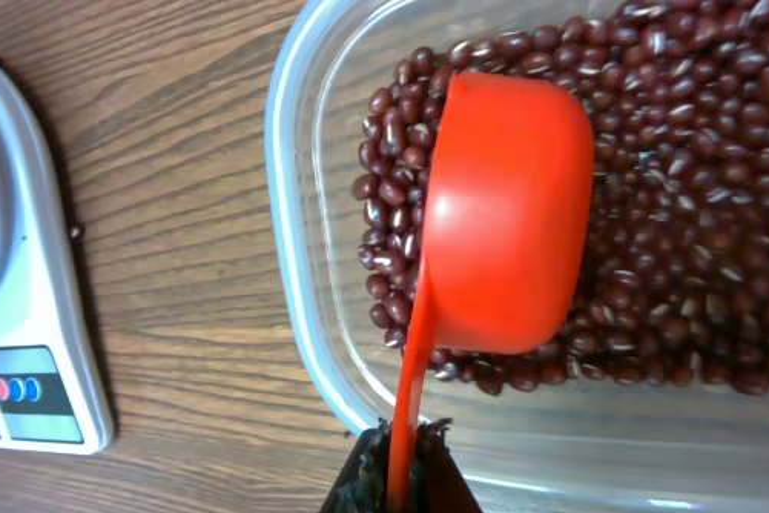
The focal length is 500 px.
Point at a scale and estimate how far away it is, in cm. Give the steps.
Position in the image: (16, 398)
Edges: (19, 92), (19, 449)
Span in pixels = 449 − 92 = 357 px
True span ≈ 19.4 cm
Depth = focal length × true span / span in pixels = 500 × 19.4 / 357 = 27.2 cm
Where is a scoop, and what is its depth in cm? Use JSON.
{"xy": [507, 201], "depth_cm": 9.0}
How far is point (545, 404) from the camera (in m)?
0.174
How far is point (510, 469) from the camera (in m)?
0.182
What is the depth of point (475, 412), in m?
0.185
